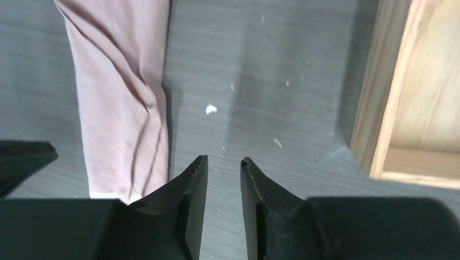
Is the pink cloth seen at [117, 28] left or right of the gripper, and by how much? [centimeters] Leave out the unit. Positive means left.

+9.2

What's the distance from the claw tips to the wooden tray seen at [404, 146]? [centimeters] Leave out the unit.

14.0

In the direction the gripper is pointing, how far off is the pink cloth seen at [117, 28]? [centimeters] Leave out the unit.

11.8

